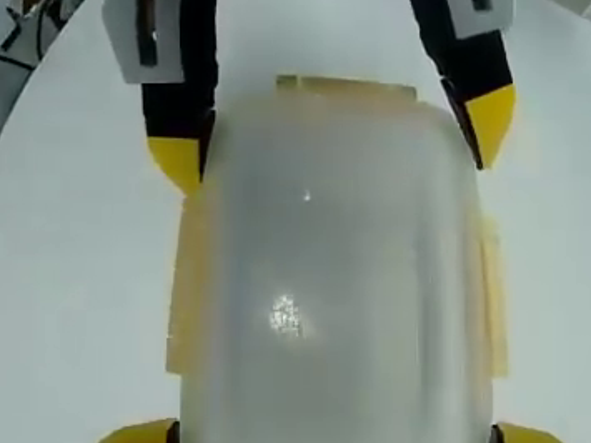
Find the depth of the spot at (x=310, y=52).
25.5 cm
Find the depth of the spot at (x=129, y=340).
17.6 cm
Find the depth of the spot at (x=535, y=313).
17.9 cm
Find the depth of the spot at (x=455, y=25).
8.5 cm
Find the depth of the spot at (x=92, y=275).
18.9 cm
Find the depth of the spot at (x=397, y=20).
27.6 cm
